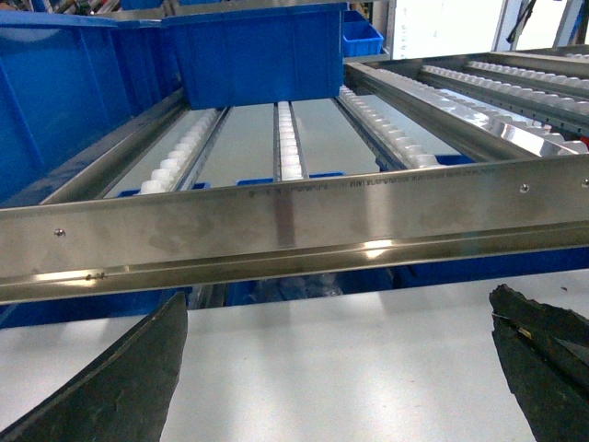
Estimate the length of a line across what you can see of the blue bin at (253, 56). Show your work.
Actual span ≈ 32.0 cm
Opposite edges: (178, 63), (341, 49)
Apparent span = sqrt((341 - 178)^2 + (63 - 49)^2) = 164 px
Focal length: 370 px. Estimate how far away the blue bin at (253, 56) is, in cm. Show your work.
Depth = focal length * actual span / apparent span = 370 * 32.0 / 164 = 72.2 cm
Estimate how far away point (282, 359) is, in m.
0.371
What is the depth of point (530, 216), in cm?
33.5
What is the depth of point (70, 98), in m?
0.498
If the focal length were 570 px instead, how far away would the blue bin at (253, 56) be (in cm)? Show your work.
Depth = focal length * actual span / apparent span = 570 * 32.0 / 164 = 111.2 cm
